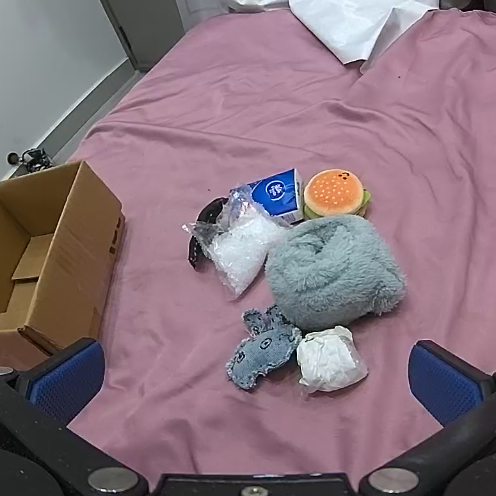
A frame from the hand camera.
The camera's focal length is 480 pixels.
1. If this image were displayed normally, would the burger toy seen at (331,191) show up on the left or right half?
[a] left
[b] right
b
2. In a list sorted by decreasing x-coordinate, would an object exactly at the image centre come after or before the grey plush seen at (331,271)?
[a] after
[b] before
a
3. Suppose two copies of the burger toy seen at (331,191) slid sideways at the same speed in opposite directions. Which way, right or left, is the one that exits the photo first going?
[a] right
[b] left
a
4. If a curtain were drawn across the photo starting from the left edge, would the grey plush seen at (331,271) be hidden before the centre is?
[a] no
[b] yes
a
